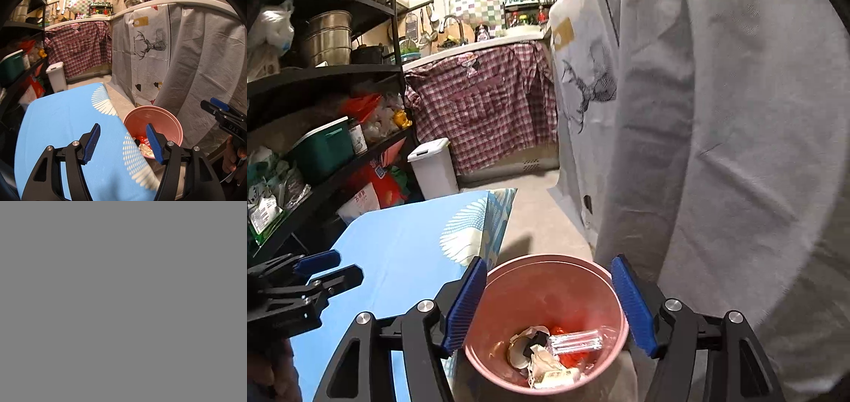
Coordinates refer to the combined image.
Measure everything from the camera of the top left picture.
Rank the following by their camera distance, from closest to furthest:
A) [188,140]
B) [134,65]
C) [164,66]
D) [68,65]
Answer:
1. [188,140]
2. [164,66]
3. [134,65]
4. [68,65]

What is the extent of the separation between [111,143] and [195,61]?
431 mm

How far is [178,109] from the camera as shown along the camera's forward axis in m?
0.42

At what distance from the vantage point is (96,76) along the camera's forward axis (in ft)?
4.33

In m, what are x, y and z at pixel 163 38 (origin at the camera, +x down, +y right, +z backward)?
(-0.305, 0.199, -0.365)

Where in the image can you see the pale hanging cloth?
(208, 61)

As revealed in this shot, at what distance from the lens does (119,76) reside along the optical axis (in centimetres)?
101.0

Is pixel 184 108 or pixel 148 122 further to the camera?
pixel 148 122

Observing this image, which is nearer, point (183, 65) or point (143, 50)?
point (183, 65)

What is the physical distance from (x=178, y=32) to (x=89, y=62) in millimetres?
1058

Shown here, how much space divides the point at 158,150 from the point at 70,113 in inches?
13.97

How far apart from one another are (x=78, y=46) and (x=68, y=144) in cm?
108.1

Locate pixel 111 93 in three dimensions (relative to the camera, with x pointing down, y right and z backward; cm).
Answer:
(-7.2, -12.8, -100.1)

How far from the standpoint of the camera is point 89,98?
0.41m

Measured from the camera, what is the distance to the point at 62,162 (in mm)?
182

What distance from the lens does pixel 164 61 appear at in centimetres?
42.8

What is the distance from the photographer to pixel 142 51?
50.1cm

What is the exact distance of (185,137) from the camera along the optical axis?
0.38 meters
